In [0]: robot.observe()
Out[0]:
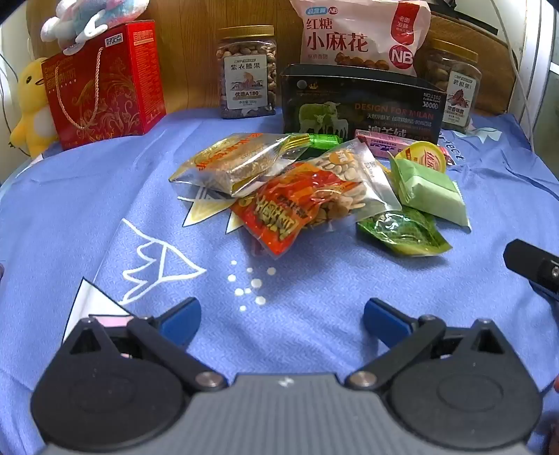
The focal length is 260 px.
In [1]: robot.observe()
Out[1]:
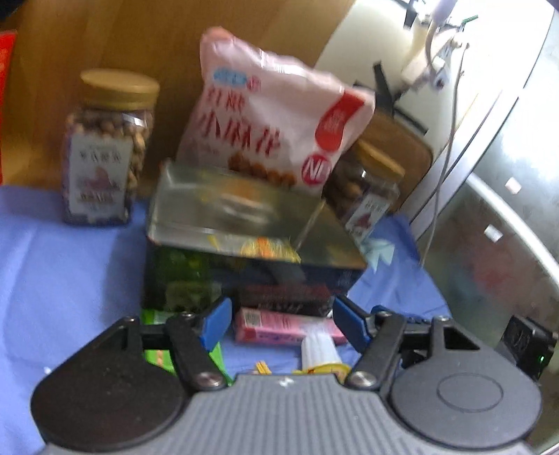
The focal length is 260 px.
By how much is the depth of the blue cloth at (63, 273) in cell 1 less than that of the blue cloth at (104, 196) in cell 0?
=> 5.1cm
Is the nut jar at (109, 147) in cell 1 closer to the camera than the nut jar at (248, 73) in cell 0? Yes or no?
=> yes
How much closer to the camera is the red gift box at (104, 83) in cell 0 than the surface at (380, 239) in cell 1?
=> 22.0cm
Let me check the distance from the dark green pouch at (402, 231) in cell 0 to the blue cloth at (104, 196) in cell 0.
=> 27.3cm
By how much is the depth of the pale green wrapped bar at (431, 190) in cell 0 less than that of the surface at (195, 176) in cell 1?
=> 5.3cm
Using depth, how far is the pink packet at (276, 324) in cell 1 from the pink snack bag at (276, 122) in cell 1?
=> 20.4cm
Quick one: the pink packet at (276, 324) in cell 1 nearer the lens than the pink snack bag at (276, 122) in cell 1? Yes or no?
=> yes
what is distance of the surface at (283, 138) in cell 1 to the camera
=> 27.4cm
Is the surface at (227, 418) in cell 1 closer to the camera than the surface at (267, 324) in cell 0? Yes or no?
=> yes
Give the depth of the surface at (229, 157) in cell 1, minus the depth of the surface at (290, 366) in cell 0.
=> 14.7cm
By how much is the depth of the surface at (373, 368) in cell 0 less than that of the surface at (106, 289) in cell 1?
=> 11.9cm
